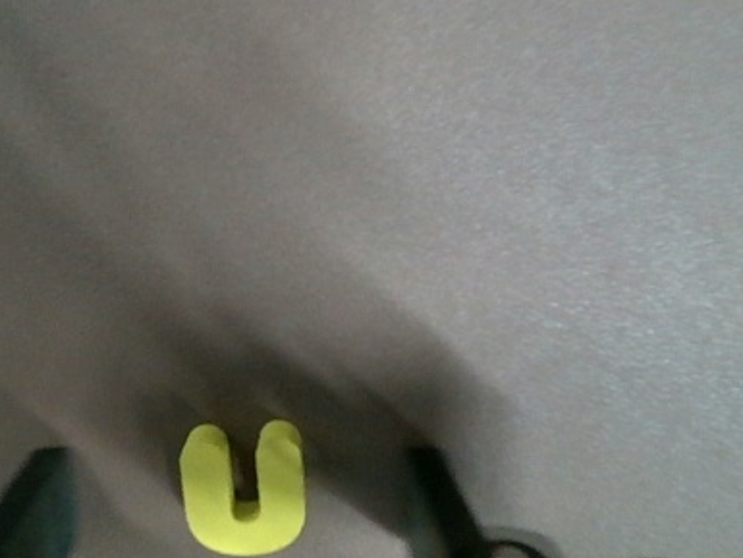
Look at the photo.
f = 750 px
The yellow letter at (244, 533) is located 2 cm from the end effector's fingertips.
